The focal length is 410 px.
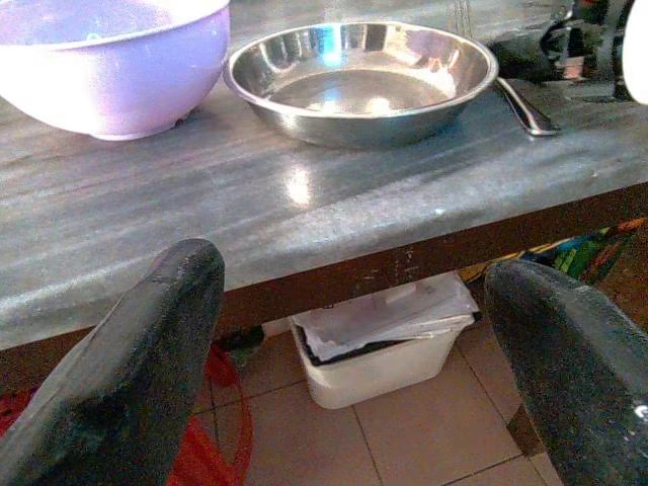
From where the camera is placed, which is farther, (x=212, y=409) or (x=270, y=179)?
(x=212, y=409)

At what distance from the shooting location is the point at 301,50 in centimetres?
27.9

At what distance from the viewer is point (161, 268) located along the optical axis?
3.19 inches

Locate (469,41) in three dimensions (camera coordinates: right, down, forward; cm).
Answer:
(9.2, -12.9, 26.0)

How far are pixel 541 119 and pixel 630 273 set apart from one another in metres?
0.374

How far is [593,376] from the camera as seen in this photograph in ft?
0.210

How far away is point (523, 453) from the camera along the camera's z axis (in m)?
0.757

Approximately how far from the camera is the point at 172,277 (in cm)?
7.7

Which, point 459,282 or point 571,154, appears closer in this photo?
point 571,154

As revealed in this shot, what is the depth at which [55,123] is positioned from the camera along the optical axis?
0.223 meters

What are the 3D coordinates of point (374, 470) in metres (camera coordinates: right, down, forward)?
(0.091, 0.424, 0.759)

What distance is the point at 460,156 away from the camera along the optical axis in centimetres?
21.6

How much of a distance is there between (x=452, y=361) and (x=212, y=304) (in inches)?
35.57

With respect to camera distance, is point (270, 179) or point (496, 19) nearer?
point (270, 179)

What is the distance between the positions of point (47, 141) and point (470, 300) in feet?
2.089

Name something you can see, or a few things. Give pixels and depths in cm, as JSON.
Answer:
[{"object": "white bin", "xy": [380, 344], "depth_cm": 67.7}]

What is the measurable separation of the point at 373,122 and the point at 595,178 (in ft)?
0.377

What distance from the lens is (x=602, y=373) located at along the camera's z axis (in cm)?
6.2
